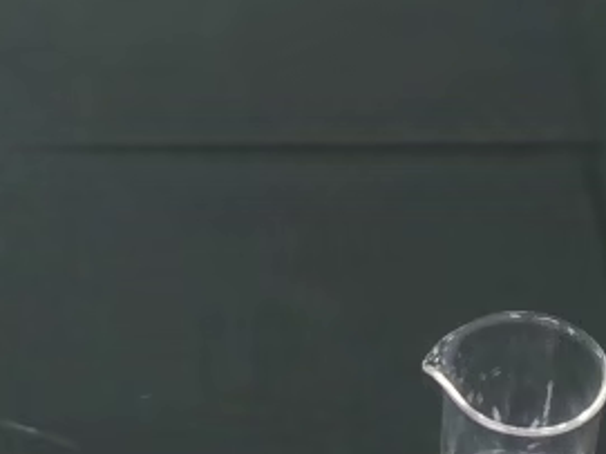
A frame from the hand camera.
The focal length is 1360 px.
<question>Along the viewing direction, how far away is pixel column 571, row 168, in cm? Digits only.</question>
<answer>78.4</answer>
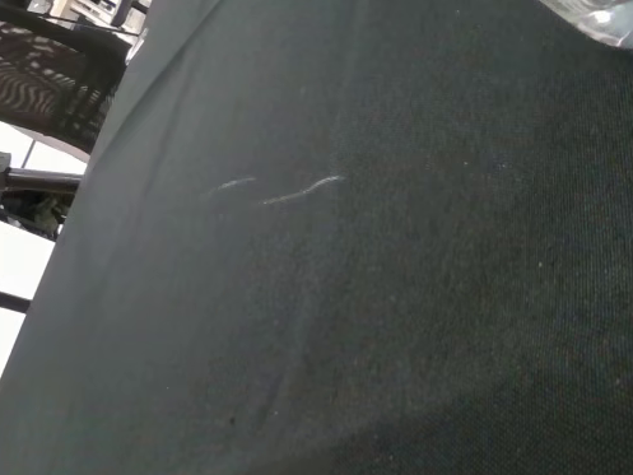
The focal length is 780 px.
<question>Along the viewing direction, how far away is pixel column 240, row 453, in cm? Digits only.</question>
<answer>22.4</answer>
